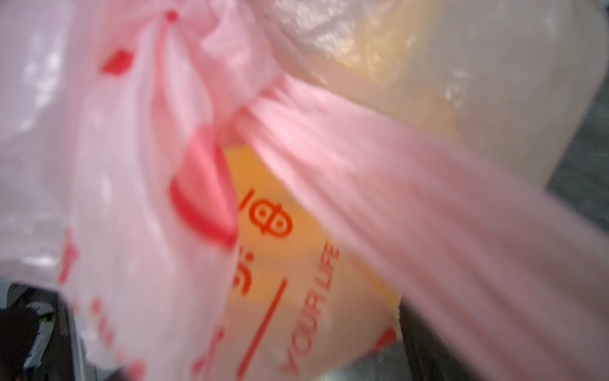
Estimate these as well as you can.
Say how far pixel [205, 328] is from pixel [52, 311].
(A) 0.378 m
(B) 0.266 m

B

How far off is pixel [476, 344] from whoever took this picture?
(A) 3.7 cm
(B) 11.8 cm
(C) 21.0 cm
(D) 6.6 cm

B

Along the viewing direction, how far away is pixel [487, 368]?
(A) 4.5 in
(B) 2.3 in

A

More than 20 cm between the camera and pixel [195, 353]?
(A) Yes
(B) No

B

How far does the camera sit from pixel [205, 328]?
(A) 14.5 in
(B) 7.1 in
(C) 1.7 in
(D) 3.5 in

D

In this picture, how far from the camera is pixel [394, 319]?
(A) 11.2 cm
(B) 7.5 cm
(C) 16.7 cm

A

